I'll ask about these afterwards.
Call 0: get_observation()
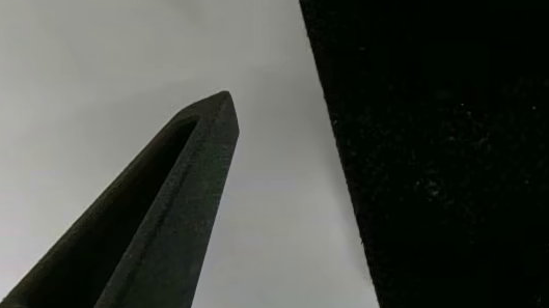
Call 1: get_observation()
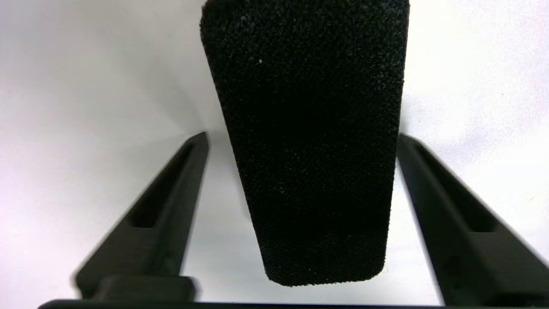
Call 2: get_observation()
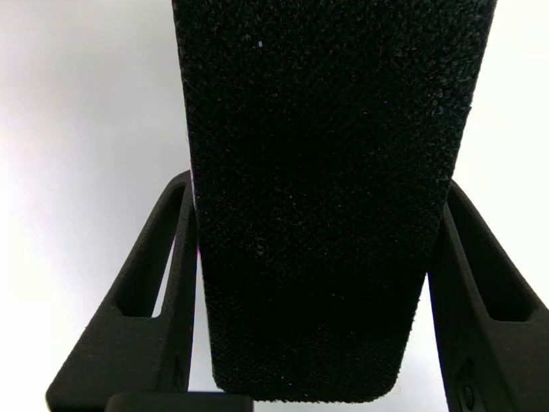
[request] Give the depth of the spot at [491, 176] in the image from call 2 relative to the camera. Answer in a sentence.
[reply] I'd estimate 0.174 metres.
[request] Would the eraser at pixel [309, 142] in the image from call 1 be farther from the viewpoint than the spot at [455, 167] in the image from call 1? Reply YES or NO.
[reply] NO
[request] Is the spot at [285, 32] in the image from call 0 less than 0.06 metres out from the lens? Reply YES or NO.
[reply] NO
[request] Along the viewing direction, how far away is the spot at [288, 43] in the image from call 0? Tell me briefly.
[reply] 0.138 metres or so.
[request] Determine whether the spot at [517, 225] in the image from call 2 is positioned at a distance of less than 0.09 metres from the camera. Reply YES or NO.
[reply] NO
